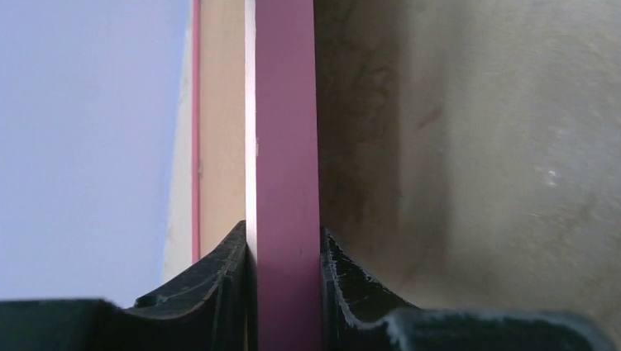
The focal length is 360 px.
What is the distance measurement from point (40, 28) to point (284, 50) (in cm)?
53.7

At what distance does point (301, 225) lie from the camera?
112mm

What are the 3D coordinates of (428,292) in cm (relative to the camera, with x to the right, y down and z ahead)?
(5.0, 4.9, 14.9)

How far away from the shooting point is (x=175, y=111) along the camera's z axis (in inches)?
23.53

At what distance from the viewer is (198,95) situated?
44.7 cm

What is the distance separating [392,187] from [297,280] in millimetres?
76

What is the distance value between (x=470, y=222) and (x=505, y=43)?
0.065 m

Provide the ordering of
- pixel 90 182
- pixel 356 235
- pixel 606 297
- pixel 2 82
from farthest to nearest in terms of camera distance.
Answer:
pixel 90 182, pixel 2 82, pixel 356 235, pixel 606 297

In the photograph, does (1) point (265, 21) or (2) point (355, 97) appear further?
(2) point (355, 97)

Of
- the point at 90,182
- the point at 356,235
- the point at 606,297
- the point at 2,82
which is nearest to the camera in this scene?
the point at 606,297

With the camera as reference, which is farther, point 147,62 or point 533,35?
point 147,62

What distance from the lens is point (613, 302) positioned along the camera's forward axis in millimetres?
97

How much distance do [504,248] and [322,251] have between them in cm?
6.3

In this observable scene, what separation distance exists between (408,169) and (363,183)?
0.031 metres

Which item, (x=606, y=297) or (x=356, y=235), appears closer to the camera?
(x=606, y=297)

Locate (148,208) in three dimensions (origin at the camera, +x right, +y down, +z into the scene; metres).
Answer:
(-0.291, 0.059, 0.634)

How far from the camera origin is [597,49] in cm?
10.0

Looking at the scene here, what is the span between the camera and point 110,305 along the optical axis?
0.132 feet

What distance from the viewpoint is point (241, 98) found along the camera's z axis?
312mm

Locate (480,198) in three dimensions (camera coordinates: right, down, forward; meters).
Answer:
(0.062, 0.008, 0.130)

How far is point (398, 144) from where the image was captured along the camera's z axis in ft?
0.541

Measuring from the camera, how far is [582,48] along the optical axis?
0.103 metres

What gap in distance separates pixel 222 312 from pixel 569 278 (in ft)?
0.330
